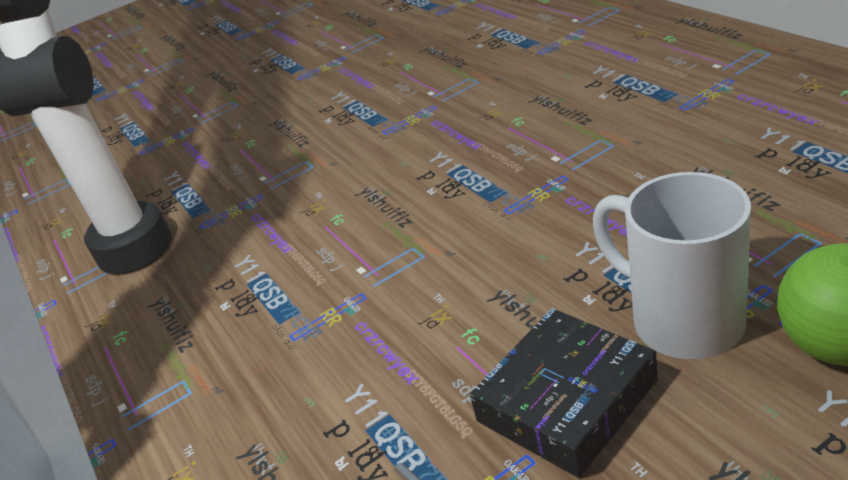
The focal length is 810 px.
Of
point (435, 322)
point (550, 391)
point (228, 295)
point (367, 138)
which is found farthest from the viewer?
point (367, 138)

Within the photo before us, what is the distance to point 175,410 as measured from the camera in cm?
57.2

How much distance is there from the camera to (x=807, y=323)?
45.6 cm

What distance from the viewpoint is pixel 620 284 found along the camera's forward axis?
57.6 centimetres

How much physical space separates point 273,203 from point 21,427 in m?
1.108

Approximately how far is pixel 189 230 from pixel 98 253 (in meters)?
0.085

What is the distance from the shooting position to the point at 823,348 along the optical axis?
17.97 inches

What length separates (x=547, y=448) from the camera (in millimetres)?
462

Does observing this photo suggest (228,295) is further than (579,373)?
Yes

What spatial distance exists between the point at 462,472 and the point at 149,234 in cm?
38.1

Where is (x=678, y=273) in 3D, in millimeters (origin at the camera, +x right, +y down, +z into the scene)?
(148, 19, 468)

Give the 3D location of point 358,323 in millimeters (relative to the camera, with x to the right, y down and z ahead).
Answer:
(-49, 62, 603)

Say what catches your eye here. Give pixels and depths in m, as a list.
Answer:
- mug (685, 275): 0.468 m

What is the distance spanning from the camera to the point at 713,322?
0.489 m

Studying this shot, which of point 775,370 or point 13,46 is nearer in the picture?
point 775,370

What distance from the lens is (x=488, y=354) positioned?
1.803ft

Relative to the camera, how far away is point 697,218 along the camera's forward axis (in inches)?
20.51

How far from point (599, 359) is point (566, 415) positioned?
46 mm
